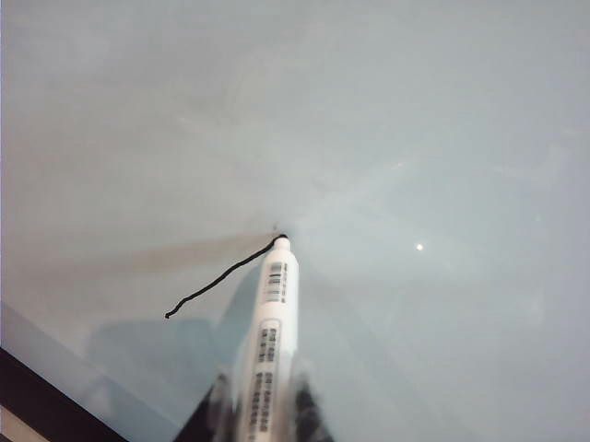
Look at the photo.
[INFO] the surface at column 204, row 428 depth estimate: 3.1 inches
